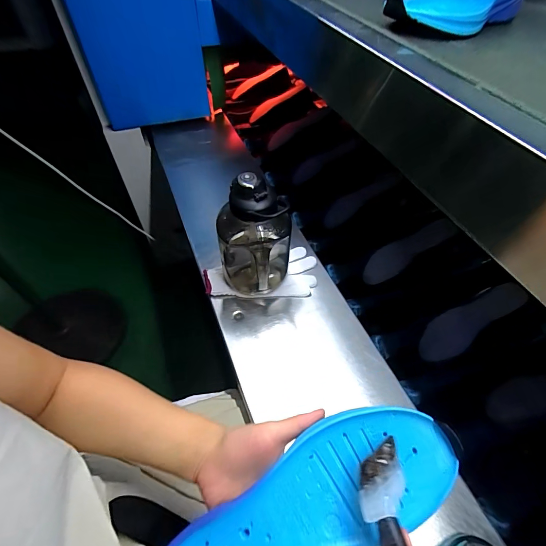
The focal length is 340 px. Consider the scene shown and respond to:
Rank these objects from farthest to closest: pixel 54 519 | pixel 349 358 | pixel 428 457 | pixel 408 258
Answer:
pixel 408 258
pixel 349 358
pixel 428 457
pixel 54 519

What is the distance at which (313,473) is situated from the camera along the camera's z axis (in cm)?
28.4

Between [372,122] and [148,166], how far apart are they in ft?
2.509

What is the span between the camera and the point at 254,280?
0.628m

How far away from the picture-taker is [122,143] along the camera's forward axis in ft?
3.374

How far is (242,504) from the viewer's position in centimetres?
28.0

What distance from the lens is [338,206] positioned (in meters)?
0.852

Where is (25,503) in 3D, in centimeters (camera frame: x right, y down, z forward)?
(-13.6, 12.7, 20.4)

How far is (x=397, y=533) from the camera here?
22.5cm

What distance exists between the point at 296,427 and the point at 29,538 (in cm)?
18.4

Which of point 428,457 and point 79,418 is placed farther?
point 79,418

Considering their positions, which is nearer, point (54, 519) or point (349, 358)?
point (54, 519)

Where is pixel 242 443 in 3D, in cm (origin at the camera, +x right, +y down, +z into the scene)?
(-2.5, 14.9, 30.5)

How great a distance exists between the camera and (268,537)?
272 mm

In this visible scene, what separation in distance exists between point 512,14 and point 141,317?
1557 mm

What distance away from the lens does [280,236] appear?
1.907 feet

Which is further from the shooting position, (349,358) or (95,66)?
(95,66)

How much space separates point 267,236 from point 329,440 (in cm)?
35.6

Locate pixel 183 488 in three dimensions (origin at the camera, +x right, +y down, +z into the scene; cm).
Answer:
(-10.7, 26.1, 43.1)

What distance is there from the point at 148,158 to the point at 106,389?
0.906 meters

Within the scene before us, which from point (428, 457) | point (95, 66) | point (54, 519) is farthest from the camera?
point (95, 66)

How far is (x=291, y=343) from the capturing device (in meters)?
0.604

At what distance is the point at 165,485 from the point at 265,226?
1.213 feet
